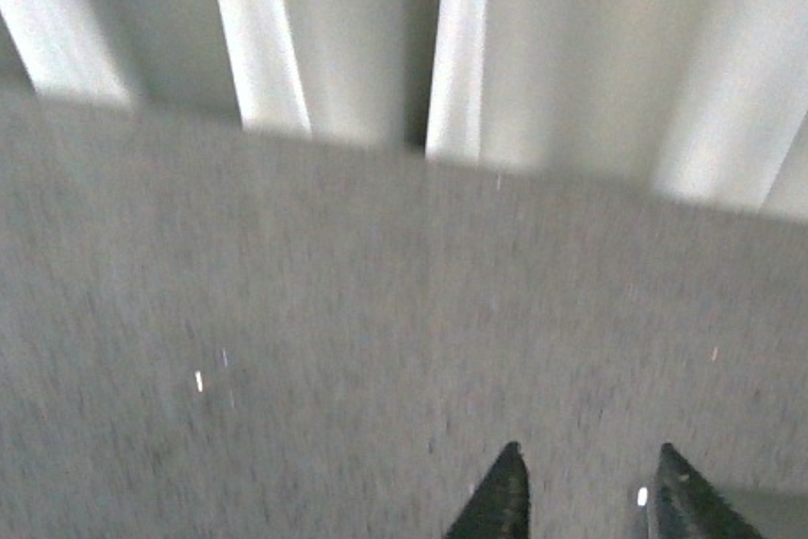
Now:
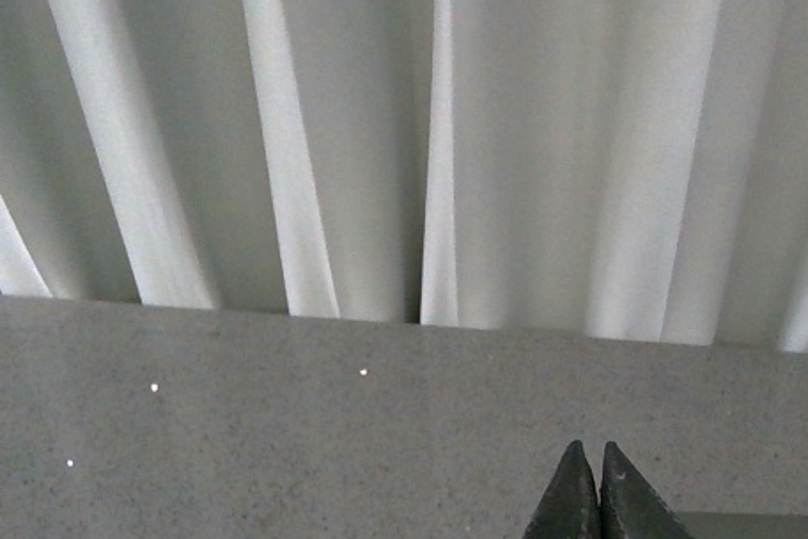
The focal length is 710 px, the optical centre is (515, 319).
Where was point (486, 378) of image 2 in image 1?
[513, 245]
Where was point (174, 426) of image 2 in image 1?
[48, 282]
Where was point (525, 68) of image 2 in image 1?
out of view
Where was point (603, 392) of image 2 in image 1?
[679, 282]
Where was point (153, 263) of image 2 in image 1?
[37, 27]
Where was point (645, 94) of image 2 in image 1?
out of view
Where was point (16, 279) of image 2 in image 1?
out of view
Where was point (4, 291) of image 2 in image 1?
out of view
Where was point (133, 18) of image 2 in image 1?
out of view
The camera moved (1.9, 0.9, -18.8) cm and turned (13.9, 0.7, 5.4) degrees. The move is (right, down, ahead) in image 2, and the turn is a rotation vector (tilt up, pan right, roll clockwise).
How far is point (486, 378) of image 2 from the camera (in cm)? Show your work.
Same point in image 1: (513, 245)
Lens distortion: small
Without the rotation = (513, 245) rotated by (-13.9, -0.7, -5.4) degrees = (505, 419)
Shift in y = 419 - 378 = 41 px
Pixels from centre = 419 - 319 = 100 px
Depth = (focal length · move down - pixels from centre · move ahead) / shift = (710 · 0.9 - 100 · (-18.8)) / 41 = (639 - (-1880)) / 41 = 2519 / 41 = 61.4 cm
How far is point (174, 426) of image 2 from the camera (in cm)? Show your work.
Same point in image 1: (48, 282)
Lens distortion: small
Without the rotation = (48, 282) rotated by (-13.9, -0.7, -5.4) degrees = (30, 503)
Shift in x = 30 - 174 = -144 px
Pixels from centre = 30 - 515 = -485 px
Depth = (focal length · move right - pixels from centre · move ahead) / shift = (710 · 1.9 - (-485) · (-18.8)) / (-144) = (1349 - 9118) / (-144) = -7769 / (-144) = 54.0 cm
